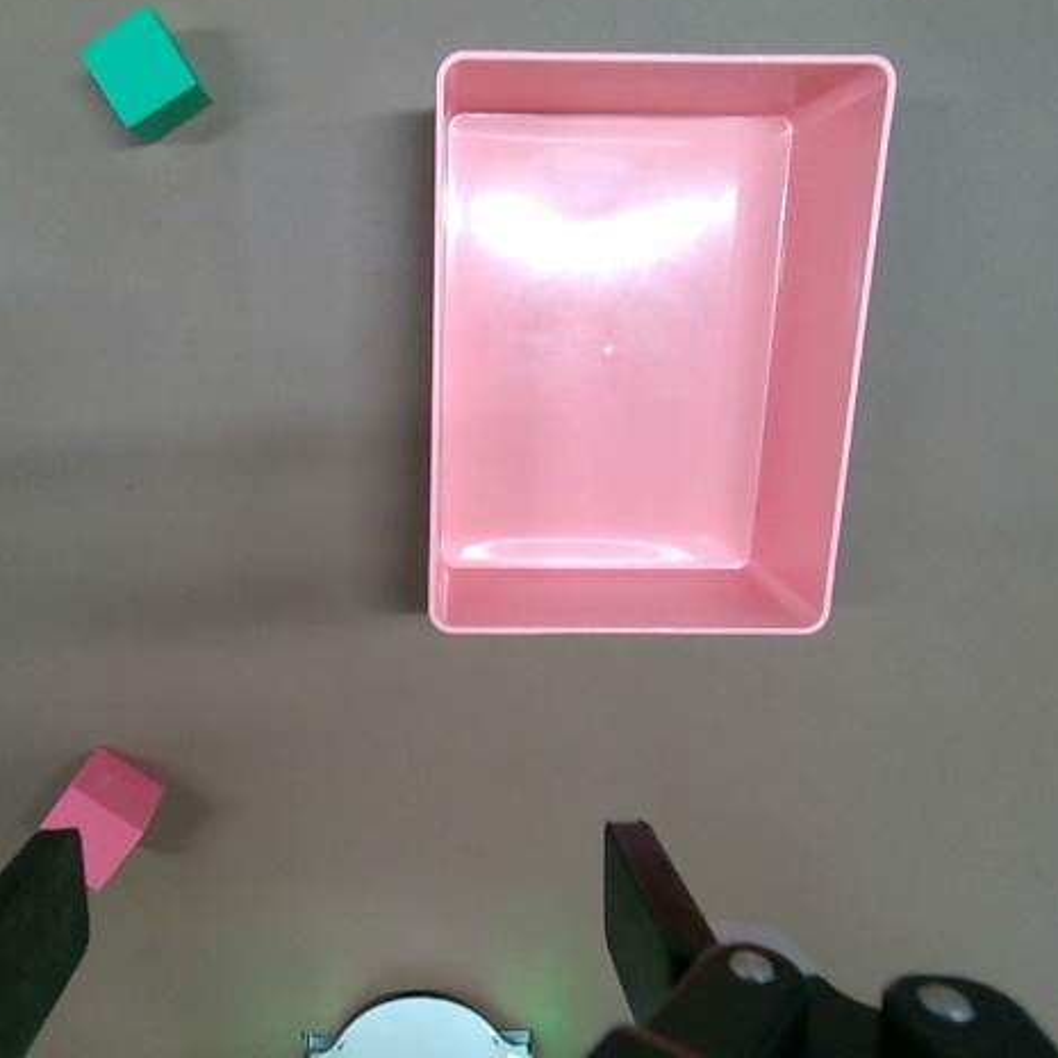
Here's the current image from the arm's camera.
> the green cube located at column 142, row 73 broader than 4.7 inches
no
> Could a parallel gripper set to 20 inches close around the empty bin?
yes
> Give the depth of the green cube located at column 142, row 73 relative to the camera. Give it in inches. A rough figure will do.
~20 inches
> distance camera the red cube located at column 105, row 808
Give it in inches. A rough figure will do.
~24 inches
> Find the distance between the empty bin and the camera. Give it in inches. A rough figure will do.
~22 inches
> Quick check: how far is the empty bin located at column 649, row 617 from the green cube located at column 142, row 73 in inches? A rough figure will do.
~17 inches
